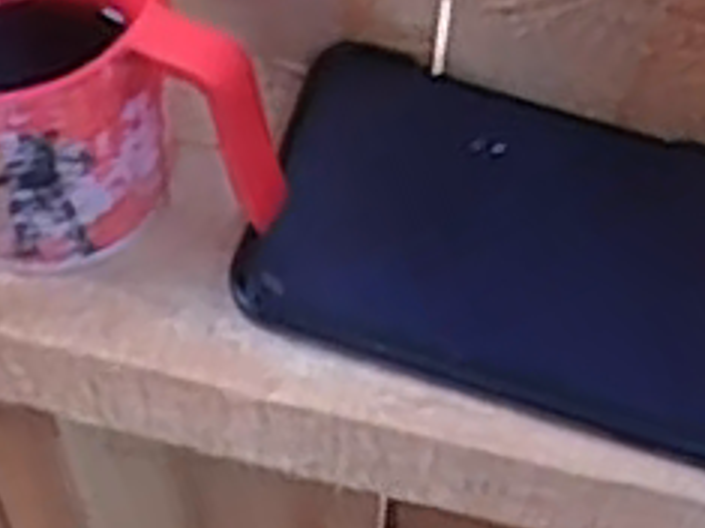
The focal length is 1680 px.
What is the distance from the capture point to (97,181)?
0.367 m

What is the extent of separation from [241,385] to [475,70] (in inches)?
3.80

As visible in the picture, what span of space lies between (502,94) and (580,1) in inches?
1.59

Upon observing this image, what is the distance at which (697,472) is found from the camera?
37.6cm

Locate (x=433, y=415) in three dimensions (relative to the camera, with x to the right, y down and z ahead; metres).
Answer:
(0.019, 0.035, 0.385)

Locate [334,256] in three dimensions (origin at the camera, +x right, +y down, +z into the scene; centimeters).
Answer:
(-0.4, -0.2, 39.5)

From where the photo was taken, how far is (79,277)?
0.400 metres

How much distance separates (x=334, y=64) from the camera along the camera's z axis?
408 millimetres

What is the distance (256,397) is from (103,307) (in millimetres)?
42

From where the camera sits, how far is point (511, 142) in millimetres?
407

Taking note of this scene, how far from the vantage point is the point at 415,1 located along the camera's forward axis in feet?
1.298

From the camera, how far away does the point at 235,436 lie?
16.13 inches

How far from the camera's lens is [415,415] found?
15.20 inches

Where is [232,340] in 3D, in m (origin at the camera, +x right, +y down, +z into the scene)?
(-0.028, 0.018, 0.392)

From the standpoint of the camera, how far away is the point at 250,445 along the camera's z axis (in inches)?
16.19
